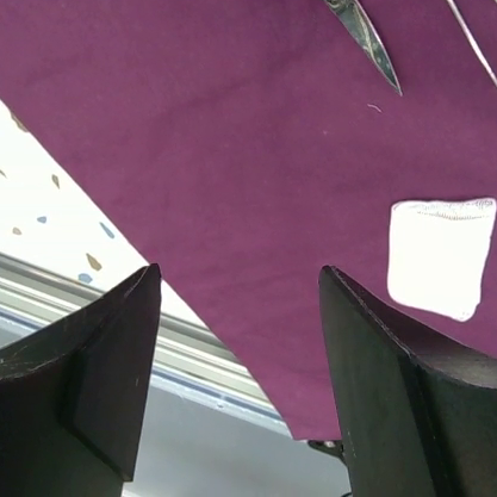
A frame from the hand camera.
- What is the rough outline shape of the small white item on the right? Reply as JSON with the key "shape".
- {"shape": "square"}
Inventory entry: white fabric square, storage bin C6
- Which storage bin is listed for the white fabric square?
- The white fabric square is listed in storage bin C6.
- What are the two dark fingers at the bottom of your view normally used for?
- Gripping and holding objects
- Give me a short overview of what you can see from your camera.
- A plain purple cloth covers most of the view, with a small white piece of fabric lying on it at the right and a pointed metal object at the top. At the left, a white surface with blue and tan flecks shows beside some pale rails and a grey area. My two dark gripper fingers reach in from the bottom corners.
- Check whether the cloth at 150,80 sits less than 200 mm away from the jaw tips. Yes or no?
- Yes.
